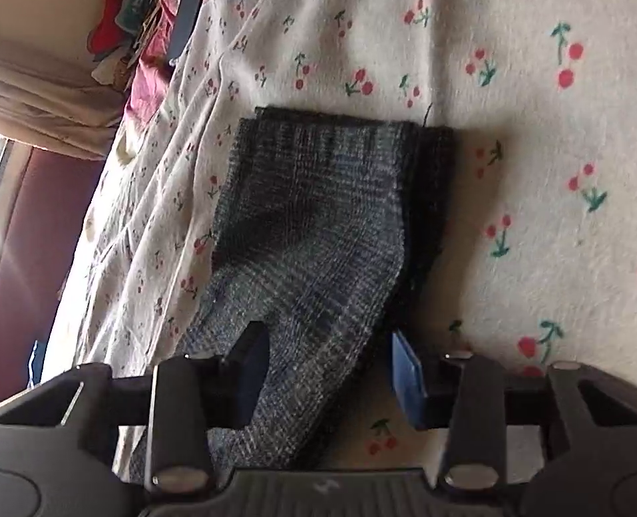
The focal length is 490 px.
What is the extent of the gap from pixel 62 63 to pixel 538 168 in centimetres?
231.9

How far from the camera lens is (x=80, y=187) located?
1.993m

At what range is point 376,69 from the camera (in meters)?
0.200

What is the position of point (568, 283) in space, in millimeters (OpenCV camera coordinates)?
(60, 7, 109)

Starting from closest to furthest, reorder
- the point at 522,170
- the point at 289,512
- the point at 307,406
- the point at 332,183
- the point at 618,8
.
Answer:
the point at 289,512, the point at 618,8, the point at 522,170, the point at 307,406, the point at 332,183

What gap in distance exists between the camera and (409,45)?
0.180 metres

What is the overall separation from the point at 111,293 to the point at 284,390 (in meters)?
0.442

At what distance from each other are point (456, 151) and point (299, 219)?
0.087 meters

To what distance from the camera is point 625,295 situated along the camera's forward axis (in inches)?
3.71

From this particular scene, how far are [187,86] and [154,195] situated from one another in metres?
0.116

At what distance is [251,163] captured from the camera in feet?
0.840

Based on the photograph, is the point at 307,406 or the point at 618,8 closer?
the point at 618,8

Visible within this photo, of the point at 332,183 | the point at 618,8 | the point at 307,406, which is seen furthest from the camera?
the point at 332,183

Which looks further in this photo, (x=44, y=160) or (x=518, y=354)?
(x=44, y=160)

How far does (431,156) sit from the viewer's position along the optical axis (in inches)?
6.38

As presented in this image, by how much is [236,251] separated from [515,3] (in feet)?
0.601

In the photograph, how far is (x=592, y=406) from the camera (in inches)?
2.93

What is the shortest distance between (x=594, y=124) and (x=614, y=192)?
1.9cm

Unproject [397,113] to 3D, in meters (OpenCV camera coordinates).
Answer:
(0.031, -0.056, 0.185)

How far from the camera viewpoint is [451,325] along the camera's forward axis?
0.142 meters

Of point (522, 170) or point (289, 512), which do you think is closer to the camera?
point (289, 512)

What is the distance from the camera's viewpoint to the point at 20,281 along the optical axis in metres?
1.984

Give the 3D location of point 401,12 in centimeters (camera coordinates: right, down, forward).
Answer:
(3.4, -10.1, 18.5)
